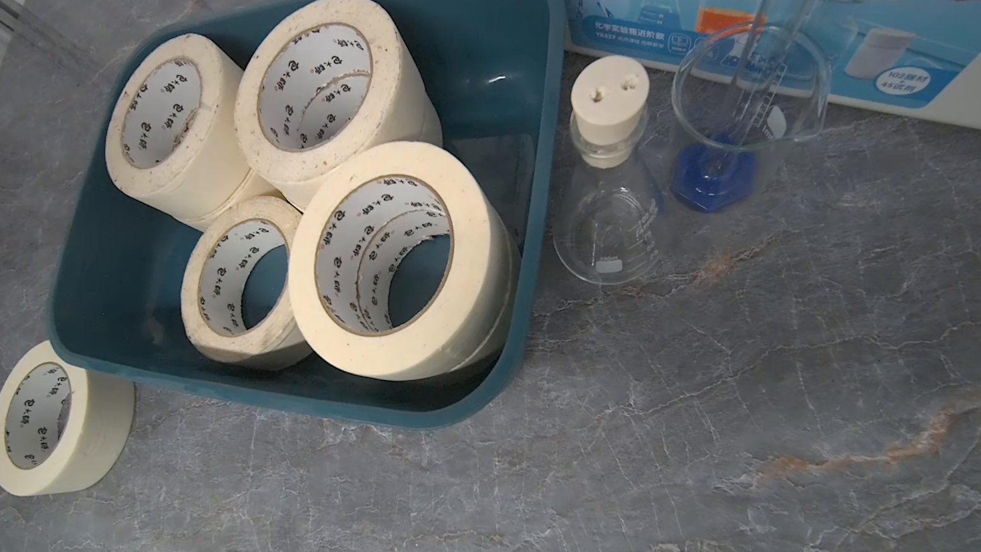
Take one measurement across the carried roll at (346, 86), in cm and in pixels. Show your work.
Physical size ≈ 11.8 cm
Endpoints: (237, 139), (410, 56)
Size in the image = √((410 - 237)² + (139 - 56)²) = 192 px
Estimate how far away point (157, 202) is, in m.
0.302
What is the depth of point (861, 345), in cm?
20.7
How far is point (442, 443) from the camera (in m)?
0.267
